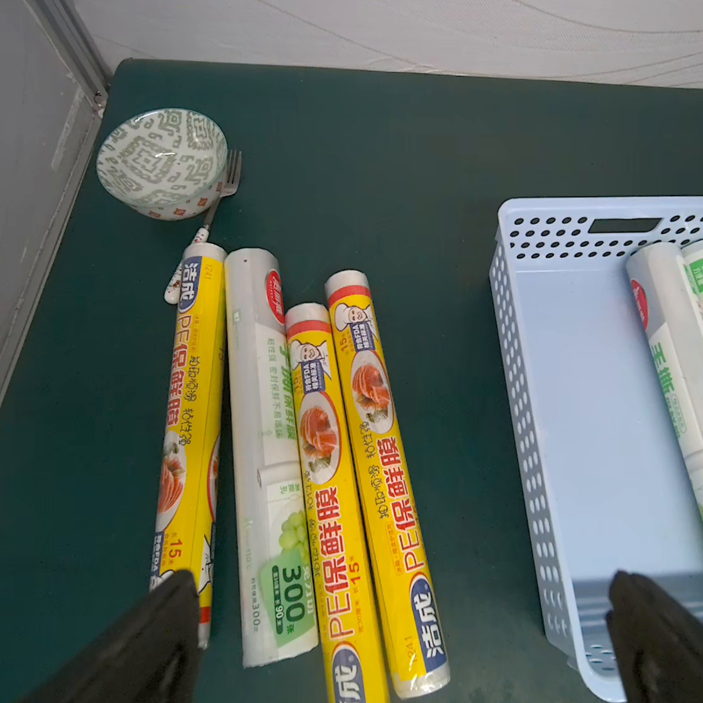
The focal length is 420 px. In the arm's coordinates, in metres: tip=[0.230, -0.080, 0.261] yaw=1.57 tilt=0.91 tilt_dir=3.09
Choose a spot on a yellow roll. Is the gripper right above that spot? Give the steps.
Yellow roll: pixel (414, 644)
Going straight down, the gripper lands at: (394, 579)
Offset right in the picture ≈ 0.013 m
Offset up in the picture ≈ -0.035 m
Picture right, in the arm's axes = (cos(yaw), sin(yaw)) = (cos(1.57), sin(1.57)) = (0.001, 1.000)
Picture up, in the arm's axes = (-sin(yaw), cos(yaw)) = (-1.000, 0.001)
Move = offset right · picture right + offset up · picture up = 0.013 · (0.001, 1.000) + (-0.035) · (-1.000, 0.001) = (0.035, 0.013) m
New position = tip + move = (0.230, -0.080) + (0.035, 0.013) = (0.265, -0.067) m
Distance to move = √(0.035² + 0.013²) = 0.037 m
Lined up (within 0.02 m)? 0.037 ≥ 0.02, so no
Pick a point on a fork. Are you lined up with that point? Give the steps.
Fork: pixel (222, 185)
Going straight down, the gripper lands at: (394, 579)
Offset right in the picture ≈ -0.174 m
Offset up in the picture ≈ 0.332 m
Picture right, in the arm's axes = (cos(yaw), sin(yaw)) = (cos(1.57), sin(1.57)) = (0.001, 1.000)
Picture up, in the arm's axes = (-sin(yaw), cos(yaw)) = (-1.000, 0.001)
Move = offset right · picture right + offset up · picture up = -0.174 · (0.001, 1.000) + 0.332 · (-1.000, 0.001) = (-0.332, -0.174) m
New position = tip + move = (0.230, -0.080) + (-0.332, -0.174) = (-0.102, -0.254) m
Distance to move = √((-0.332)² + (-0.174)²) = 0.375 m
Lined up (within 0.02 m)? 0.375 ≥ 0.02, so no
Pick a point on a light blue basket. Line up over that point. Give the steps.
Light blue basket: pixel (612, 510)
Going straight down, the gripper lands at: (394, 579)
Offset right in the picture ≈ 0.178 m
Offset up in the picture ≈ 0.045 m
Picture right, in the arm's axes = (cos(yaw), sin(yaw)) = (cos(1.57), sin(1.57)) = (0.001, 1.000)
Picture up, in the arm's axes = (-sin(yaw), cos(yaw)) = (-1.000, 0.001)
Move = offset right · picture right + offset up · picture up = 0.178 · (0.001, 1.000) + 0.045 · (-1.000, 0.001) = (-0.045, 0.178) m
New position = tip + move = (0.230, -0.080) + (-0.045, 0.178) = (0.185, 0.098) m
Distance to move = √((-0.045)² + 0.178²) = 0.184 m
Lined up before moving (within 0.02 m)? 0.184 ≥ 0.02, so no
